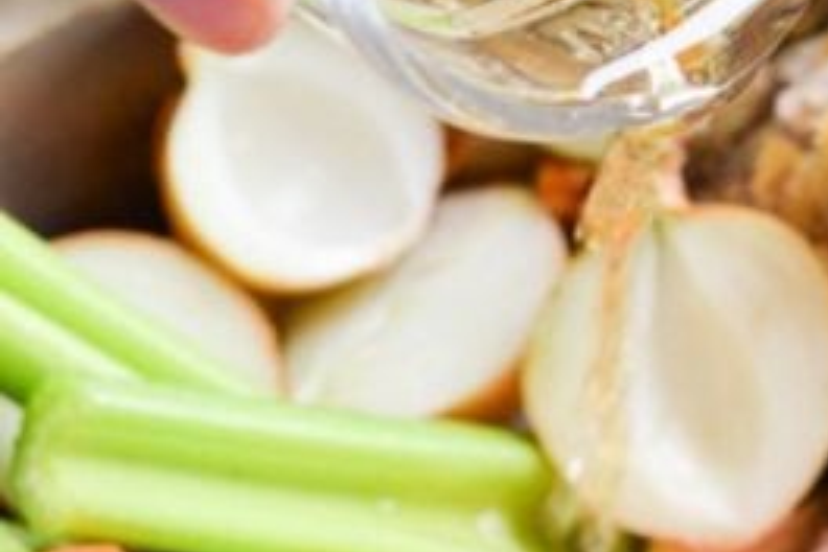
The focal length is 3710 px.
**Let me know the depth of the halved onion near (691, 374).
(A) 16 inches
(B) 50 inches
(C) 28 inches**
C

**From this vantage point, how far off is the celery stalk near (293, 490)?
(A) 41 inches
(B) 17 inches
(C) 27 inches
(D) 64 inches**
C

